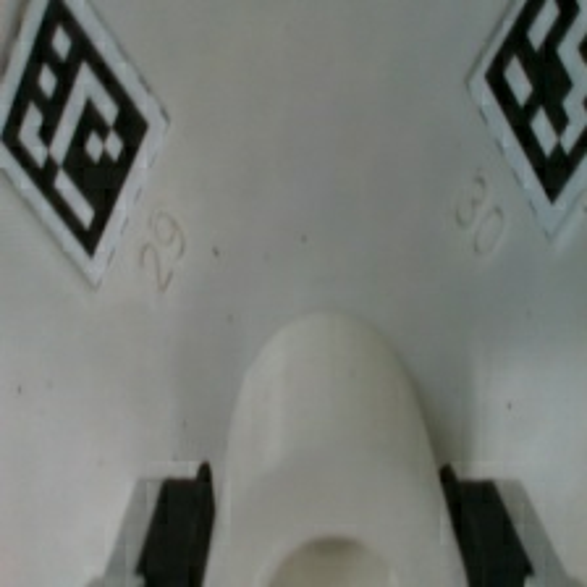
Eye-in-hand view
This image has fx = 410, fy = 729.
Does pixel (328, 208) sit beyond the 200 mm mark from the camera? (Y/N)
N

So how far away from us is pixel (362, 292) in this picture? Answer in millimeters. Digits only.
83

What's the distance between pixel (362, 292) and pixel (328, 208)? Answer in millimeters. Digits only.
12

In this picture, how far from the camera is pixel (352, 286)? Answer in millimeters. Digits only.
83

